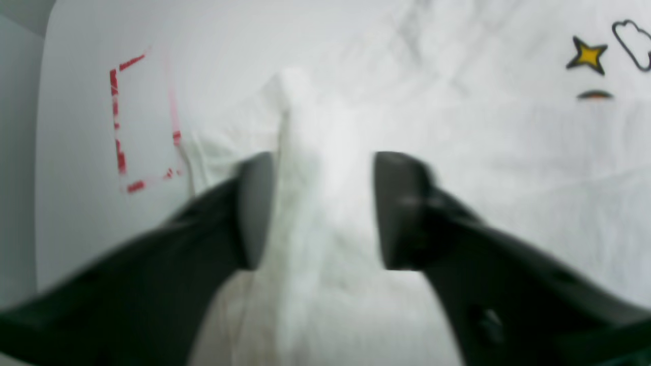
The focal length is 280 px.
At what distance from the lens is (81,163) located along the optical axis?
0.319m

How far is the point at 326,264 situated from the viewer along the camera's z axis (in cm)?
20.2

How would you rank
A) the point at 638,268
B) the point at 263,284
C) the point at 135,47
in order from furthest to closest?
the point at 135,47, the point at 263,284, the point at 638,268

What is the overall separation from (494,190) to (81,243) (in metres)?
0.398

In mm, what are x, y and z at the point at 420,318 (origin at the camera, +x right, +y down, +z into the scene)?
(57, 85, 175)

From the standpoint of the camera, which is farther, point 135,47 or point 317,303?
point 135,47

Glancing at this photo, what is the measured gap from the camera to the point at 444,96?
0.649ft

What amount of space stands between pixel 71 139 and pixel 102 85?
0.077 meters

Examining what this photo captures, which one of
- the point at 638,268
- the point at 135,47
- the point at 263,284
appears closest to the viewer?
the point at 638,268

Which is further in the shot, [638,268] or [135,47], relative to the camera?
[135,47]

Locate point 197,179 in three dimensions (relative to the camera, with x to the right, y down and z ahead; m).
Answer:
(-0.125, -0.006, 0.258)

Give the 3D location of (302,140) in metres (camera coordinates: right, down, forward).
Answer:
(-0.023, -0.037, 0.227)

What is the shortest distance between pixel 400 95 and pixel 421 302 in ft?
0.482

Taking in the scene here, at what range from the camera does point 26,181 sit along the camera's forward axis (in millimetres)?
454

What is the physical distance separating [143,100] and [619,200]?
1.350ft

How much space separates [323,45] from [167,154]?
0.606 ft

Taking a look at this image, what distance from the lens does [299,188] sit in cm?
22.0

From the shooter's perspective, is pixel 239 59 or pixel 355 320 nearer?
pixel 355 320

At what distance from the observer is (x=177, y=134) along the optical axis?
27.6 cm

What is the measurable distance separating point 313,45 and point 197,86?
0.127m

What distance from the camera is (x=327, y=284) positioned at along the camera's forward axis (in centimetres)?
19.9

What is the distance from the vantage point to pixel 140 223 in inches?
10.67

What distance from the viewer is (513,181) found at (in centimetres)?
17.4
